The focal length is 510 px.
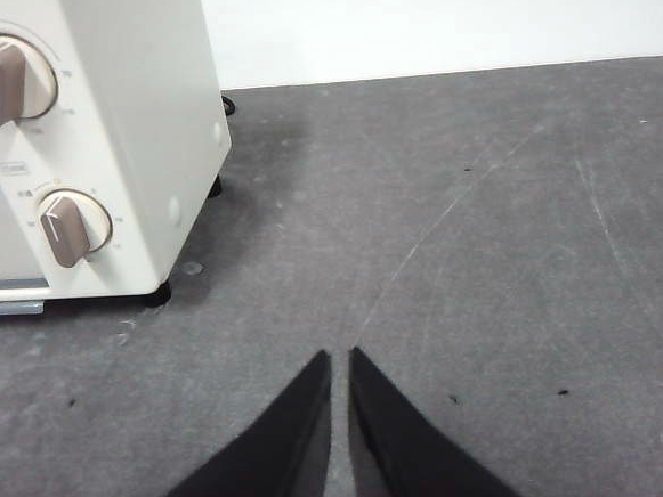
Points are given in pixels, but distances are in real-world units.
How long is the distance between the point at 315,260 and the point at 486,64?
476 mm

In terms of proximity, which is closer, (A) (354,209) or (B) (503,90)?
(A) (354,209)

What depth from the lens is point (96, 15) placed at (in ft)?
0.768

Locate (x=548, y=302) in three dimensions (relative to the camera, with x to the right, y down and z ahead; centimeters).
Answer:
(12.9, 3.2, 30.7)

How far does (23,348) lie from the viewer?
0.309 metres

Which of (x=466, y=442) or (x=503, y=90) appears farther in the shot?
(x=503, y=90)

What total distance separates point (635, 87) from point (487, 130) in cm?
21.4

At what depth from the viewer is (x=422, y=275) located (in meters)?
0.339

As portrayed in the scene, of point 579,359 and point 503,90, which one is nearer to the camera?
point 579,359

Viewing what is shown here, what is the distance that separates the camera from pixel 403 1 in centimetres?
65.1

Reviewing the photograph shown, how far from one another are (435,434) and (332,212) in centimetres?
33.9

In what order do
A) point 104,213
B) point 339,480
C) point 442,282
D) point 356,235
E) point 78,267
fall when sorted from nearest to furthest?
point 339,480 < point 104,213 < point 78,267 < point 442,282 < point 356,235

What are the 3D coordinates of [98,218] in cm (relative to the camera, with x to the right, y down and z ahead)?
(-11.9, -1.6, 26.5)

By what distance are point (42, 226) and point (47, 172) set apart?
0.026m

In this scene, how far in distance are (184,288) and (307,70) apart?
454 millimetres

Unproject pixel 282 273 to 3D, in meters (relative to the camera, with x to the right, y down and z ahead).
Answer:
(-0.034, 0.017, 0.352)

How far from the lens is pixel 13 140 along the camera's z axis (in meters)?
0.243

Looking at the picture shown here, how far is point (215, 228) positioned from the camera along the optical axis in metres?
0.407

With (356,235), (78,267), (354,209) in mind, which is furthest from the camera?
(354,209)

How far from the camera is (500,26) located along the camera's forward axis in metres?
0.666

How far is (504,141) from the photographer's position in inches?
19.74

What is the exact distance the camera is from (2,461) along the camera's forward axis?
0.806 ft

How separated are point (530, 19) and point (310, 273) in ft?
1.694
